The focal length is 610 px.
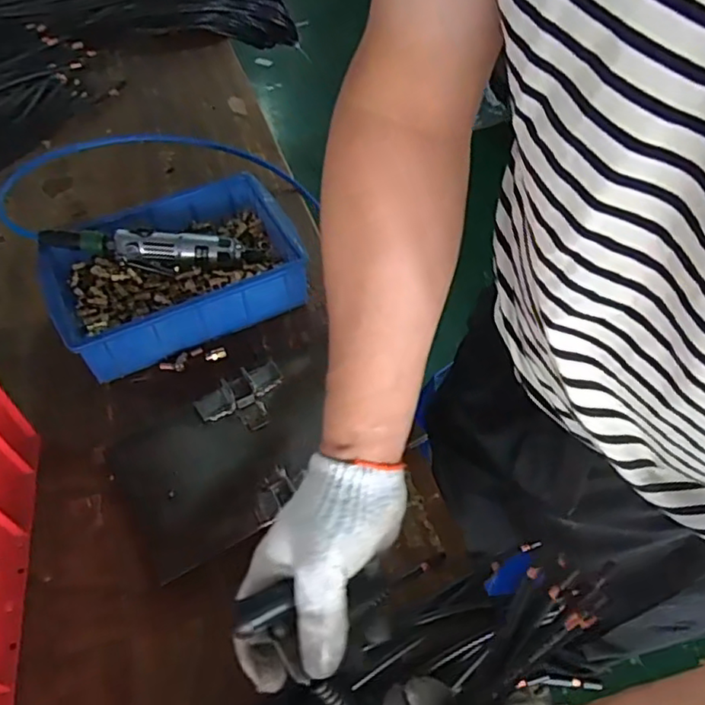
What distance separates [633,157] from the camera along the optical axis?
0.786 feet

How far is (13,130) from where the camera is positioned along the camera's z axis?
101.8 cm

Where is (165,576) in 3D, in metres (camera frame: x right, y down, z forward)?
(-0.175, 0.210, 0.568)

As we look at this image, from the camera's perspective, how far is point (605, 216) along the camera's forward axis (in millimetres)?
265

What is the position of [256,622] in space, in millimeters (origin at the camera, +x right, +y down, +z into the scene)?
(-59, 166, 372)

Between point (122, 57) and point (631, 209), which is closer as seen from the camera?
point (631, 209)

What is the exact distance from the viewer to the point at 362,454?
0.393 metres

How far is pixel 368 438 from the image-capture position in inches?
15.52

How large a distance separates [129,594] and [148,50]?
102.3cm

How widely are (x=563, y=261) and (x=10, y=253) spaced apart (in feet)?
2.646

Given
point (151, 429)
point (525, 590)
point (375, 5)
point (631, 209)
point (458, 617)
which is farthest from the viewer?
point (151, 429)

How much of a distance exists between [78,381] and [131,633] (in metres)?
0.316

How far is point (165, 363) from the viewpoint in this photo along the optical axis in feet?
2.370

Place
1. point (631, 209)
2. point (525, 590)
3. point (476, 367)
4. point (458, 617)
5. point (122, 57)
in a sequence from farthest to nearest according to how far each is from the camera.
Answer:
point (122, 57) → point (476, 367) → point (458, 617) → point (525, 590) → point (631, 209)

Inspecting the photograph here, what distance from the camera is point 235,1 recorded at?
49.81 inches

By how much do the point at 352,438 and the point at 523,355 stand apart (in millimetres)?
153

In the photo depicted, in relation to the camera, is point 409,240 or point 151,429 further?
point 151,429

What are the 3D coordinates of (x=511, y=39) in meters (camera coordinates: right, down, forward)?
(0.068, -0.133, 0.258)

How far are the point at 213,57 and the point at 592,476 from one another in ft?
3.596

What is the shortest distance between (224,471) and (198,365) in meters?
0.153

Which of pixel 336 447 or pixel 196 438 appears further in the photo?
pixel 196 438

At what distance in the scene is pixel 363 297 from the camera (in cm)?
38.4

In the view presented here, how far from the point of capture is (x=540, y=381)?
0.441 meters
